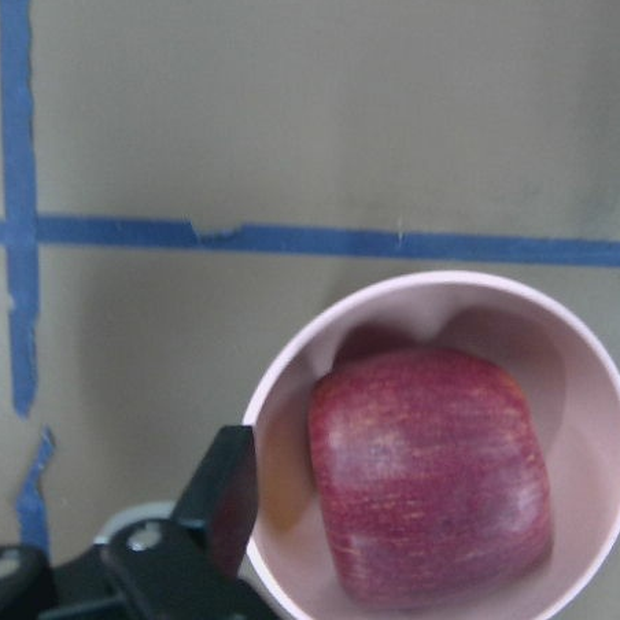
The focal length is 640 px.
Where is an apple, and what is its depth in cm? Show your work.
Position in the image: (431, 475)
Edges: (319, 498), (539, 449)
Apparent size = sqrt((539 - 319)^2 + (498 - 449)^2) = 225 px
Real size: about 6.6 cm
Distance = focal length * real size / apparent size = 640 * 6.6 / 225 = 18.8 cm
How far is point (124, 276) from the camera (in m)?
0.218
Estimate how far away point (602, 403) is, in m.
0.201
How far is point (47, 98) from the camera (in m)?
0.205
